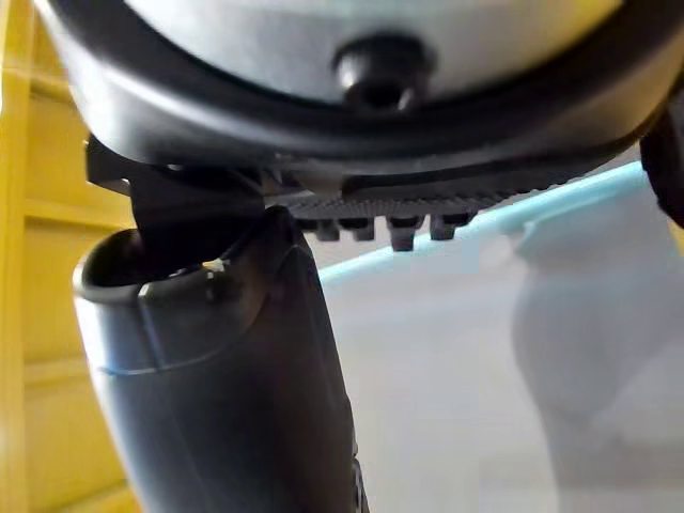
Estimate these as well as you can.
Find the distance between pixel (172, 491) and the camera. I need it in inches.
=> Around 2.7 inches.
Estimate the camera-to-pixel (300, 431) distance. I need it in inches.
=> Around 2.9 inches.
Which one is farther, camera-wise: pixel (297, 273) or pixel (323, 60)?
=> Pixel (297, 273).
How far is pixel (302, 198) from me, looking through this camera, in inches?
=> Around 3.2 inches.
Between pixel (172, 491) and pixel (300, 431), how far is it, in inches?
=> Around 1.1 inches.
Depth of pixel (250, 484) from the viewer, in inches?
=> Around 2.7 inches.
